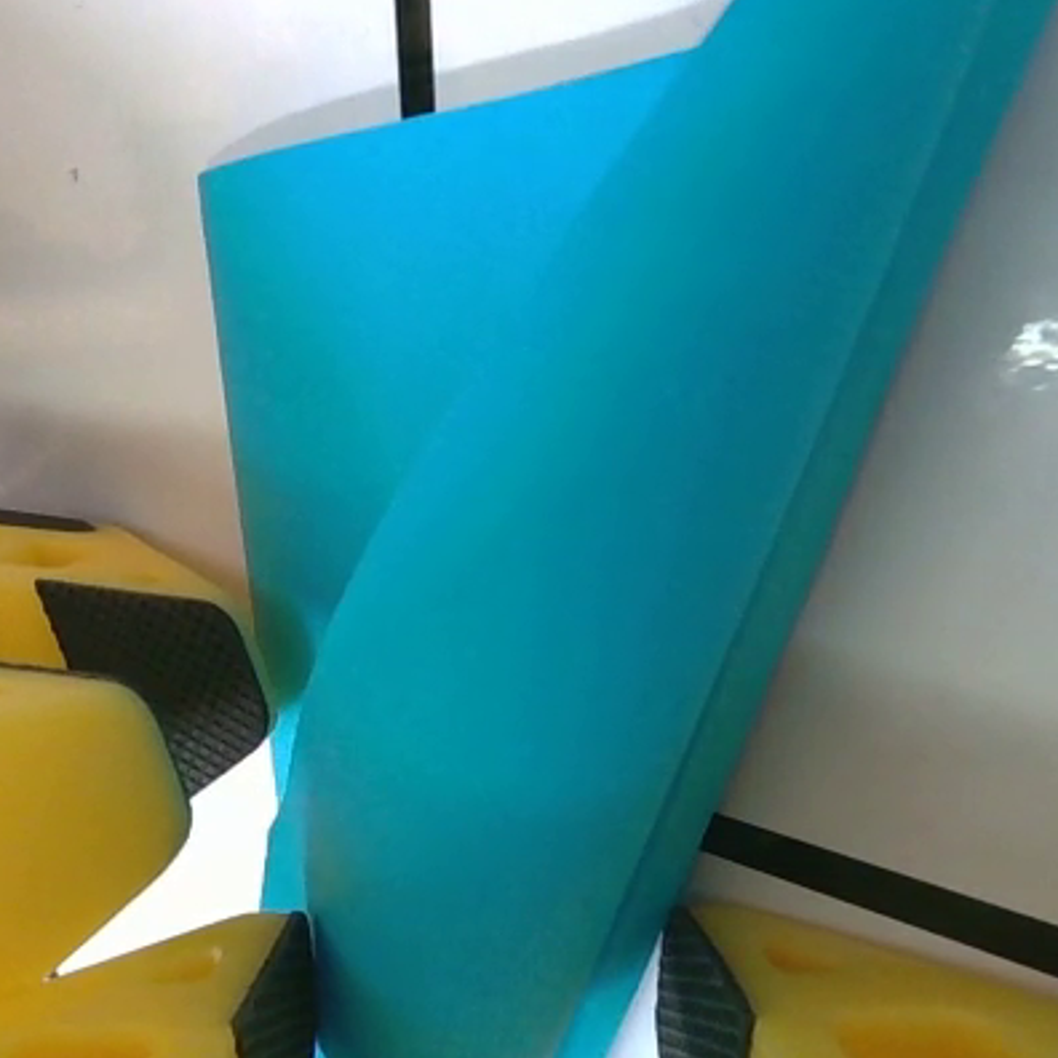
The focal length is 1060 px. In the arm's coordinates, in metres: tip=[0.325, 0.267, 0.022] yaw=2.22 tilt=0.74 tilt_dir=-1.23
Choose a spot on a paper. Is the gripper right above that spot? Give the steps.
Paper: pixel (575, 591)
Spot straight below the gripper: (490, 961)
Gap right in the picture ≈ 0.015 m
Gap up in the picture ≈ 0.039 m
Picture right, in the arm's axes = (cos(yaw), sin(yaw)) = (cos(2.22), sin(2.22)) = (-0.605, 0.797)
Picture up, in the arm's axes = (-sin(yaw), cos(yaw)) = (-0.797, -0.605)
Move = gap right * picture right + gap up * picture up = 0.015 * (-0.605, 0.797) + 0.039 * (-0.797, -0.605) = (-0.040, -0.012) m
Target = tip + move = (0.325, 0.267) + (-0.040, -0.012) = (0.285, 0.255) m
Distance to move = sqrt((-0.040)^2 + (-0.012)^2) = 0.042 m
Lined up (within 0.02 m)? 0.042 >= 0.02, so no
